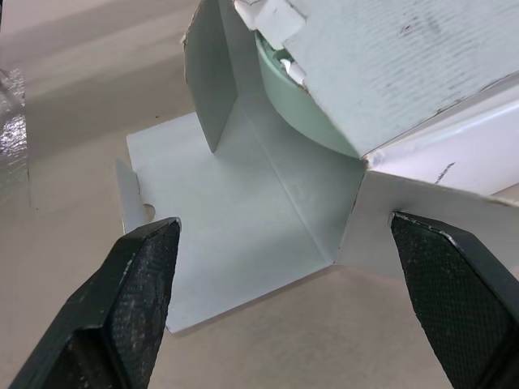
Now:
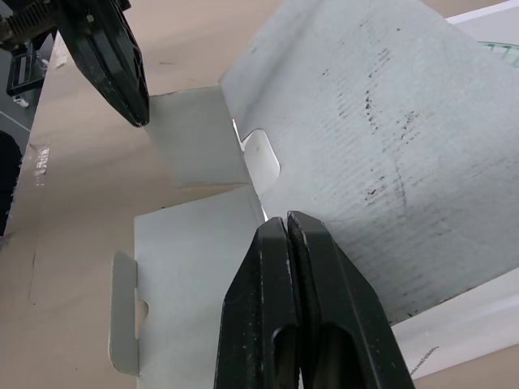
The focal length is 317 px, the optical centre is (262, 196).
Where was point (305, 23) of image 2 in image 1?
out of view
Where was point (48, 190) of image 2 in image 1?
[30, 115]
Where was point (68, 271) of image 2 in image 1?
[65, 185]
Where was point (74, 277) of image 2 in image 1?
[72, 190]
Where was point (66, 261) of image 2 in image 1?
[62, 177]
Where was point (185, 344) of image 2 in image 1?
[194, 235]
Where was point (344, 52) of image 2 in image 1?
out of view
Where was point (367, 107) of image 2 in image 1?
out of view
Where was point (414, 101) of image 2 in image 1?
out of view
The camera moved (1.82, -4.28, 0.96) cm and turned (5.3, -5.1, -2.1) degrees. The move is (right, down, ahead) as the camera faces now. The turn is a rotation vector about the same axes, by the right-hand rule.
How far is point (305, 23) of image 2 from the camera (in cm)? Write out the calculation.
Same point in image 1: out of view, so can't triangulate
Estimated depth: about 13.3 cm
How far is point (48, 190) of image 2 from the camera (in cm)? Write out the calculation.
Same point in image 1: (30, 115)
Lens distortion: too large to triangulate
Estimated depth: about 26.9 cm
